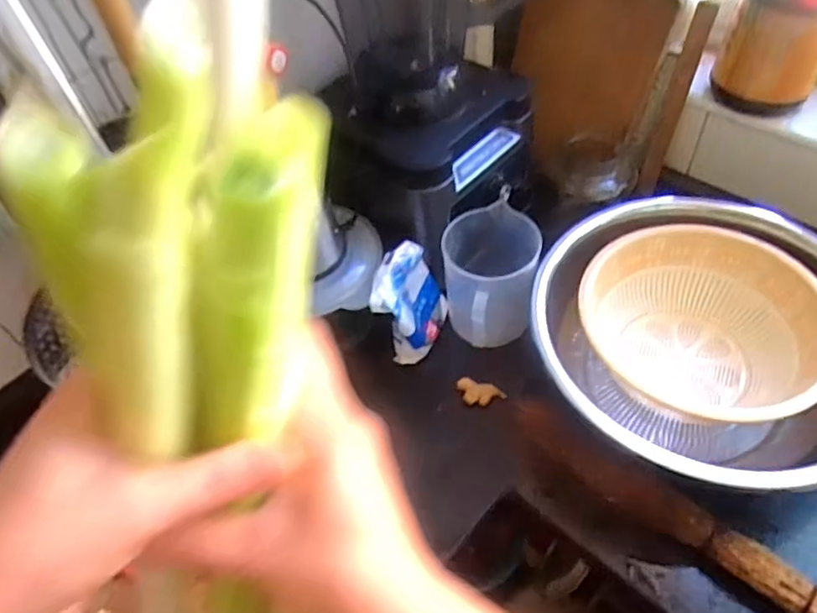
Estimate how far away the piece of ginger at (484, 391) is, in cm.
69.8
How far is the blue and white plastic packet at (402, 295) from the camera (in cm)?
71.6
